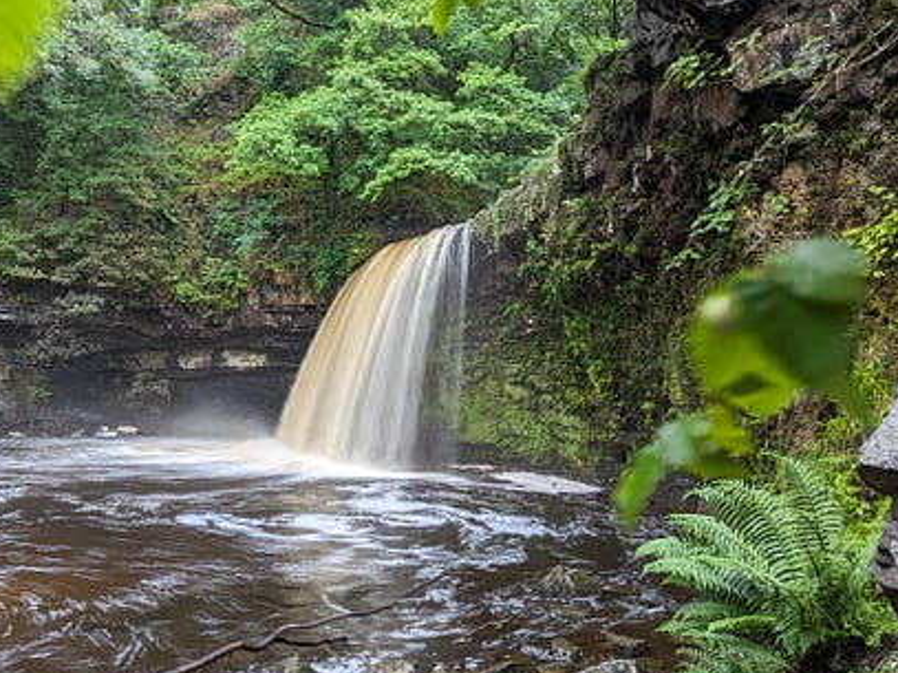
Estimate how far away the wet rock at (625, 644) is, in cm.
365.4
